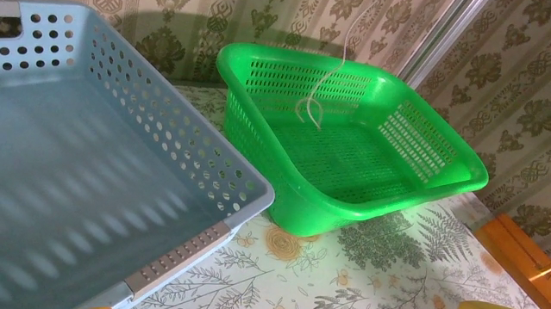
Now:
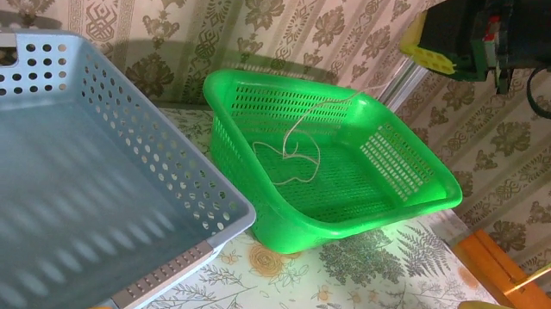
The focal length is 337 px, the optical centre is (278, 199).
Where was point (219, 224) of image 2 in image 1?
[235, 204]
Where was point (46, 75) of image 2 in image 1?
[52, 48]
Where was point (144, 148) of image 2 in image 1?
[156, 126]
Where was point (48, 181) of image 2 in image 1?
[57, 159]
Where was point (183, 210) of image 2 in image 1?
[197, 190]
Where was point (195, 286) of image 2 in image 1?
[210, 269]
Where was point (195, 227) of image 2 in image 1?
[209, 208]
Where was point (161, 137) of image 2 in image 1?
[173, 113]
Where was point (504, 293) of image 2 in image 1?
[530, 279]
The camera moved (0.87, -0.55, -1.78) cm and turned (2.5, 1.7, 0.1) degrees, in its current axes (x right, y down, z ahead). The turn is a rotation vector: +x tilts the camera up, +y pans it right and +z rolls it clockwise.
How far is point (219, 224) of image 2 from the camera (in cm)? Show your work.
In image 1: (235, 204)
Lens distortion: small
Without the rotation = (235, 204) rotated by (-2.5, -1.7, -0.1) degrees = (225, 219)
Parallax in x = 225 - 219 = 6 px, too small to triangulate
Depth: about 33.7 cm
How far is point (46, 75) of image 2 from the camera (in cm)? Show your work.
In image 1: (52, 48)
Lens distortion: small
Without the rotation = (52, 48) rotated by (-2.5, -1.7, -0.1) degrees = (41, 63)
Parallax in y = 63 - 75 = -12 px
Pixels from centre = 63 - 199 = -136 px
Depth = (focal length * move down - pixels from centre * move ahead) / parallax = (337 * (-0.55) - (-136) * (-1.78)) / (-12) = (-185.35 - 242.08) / (-12) = -427.43 / (-12) = 35.6 cm
